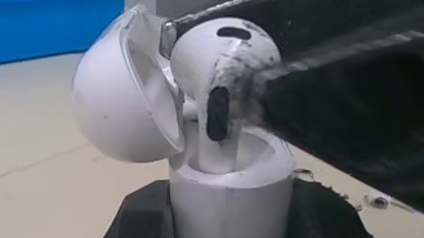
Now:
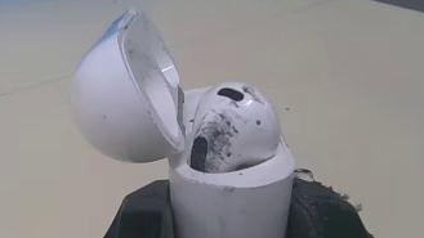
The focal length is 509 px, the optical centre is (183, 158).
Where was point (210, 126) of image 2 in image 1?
moved
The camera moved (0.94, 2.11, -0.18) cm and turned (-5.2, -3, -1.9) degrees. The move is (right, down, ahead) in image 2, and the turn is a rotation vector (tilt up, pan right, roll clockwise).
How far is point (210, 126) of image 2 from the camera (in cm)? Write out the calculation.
In image 1: it moved, so can't triangulate
Depth ≈ 7.6 cm
